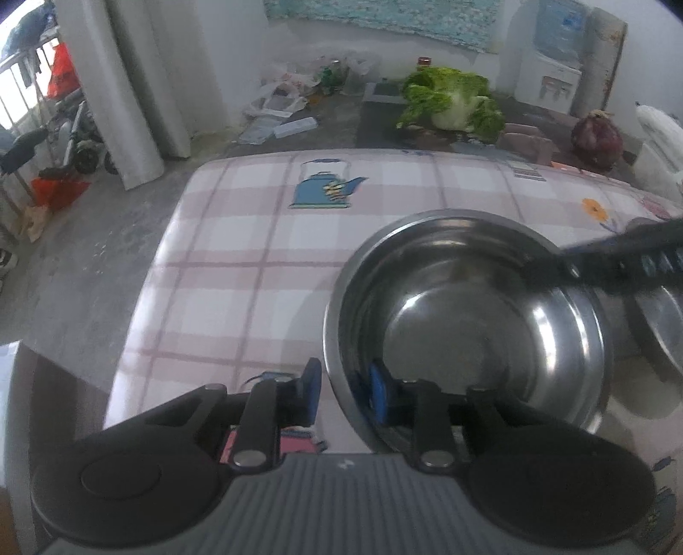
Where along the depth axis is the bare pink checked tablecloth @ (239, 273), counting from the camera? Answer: 23.7 cm
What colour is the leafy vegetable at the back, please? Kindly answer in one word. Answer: Green
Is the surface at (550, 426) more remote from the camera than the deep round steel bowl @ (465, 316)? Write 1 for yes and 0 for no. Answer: 0
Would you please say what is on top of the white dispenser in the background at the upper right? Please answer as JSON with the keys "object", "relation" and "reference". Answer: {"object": "large clear water bottle", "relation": "on", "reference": "white dispenser"}
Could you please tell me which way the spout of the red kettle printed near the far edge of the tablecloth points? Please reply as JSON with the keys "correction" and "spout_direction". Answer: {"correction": "The printed kettle is blue, not red.", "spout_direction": "right"}
